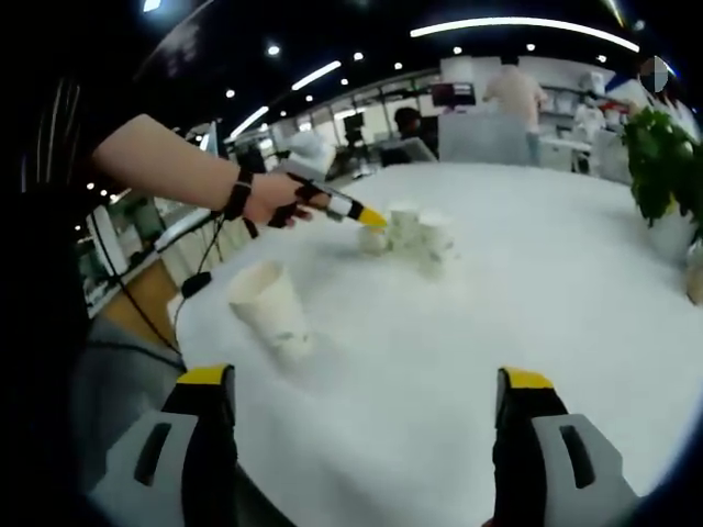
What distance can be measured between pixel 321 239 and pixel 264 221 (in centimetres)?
21.6

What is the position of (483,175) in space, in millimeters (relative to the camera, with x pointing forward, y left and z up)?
(730, -442, 340)

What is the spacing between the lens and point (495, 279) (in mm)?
281

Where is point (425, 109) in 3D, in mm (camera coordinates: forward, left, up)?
(4209, -1383, 3537)

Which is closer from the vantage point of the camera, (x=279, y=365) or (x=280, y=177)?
(x=279, y=365)

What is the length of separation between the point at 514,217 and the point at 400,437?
18.03 inches

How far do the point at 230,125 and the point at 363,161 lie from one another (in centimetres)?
353.5

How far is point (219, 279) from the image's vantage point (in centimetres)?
49.8

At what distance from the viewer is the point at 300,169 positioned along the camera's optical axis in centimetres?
31.2

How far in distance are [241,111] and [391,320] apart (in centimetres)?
585.3

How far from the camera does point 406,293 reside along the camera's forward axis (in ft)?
1.004

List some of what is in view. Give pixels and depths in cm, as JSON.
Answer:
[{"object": "single cup", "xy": [272, 306], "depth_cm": 20.0}]

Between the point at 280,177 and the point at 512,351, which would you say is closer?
the point at 512,351

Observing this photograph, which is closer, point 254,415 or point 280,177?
point 254,415

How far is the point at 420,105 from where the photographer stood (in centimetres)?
420.2

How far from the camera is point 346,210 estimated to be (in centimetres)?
33.8

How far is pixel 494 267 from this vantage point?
30.3 cm

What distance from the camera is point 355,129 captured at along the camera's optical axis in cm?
427.9
